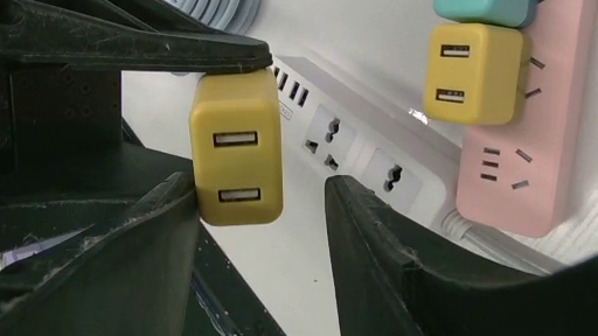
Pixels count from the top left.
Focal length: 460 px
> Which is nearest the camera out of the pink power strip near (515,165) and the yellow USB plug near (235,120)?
The yellow USB plug
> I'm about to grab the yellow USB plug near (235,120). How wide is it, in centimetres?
2.5 centimetres
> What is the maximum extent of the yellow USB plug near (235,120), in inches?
1.8 inches
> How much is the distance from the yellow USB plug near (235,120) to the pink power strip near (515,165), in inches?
5.8 inches
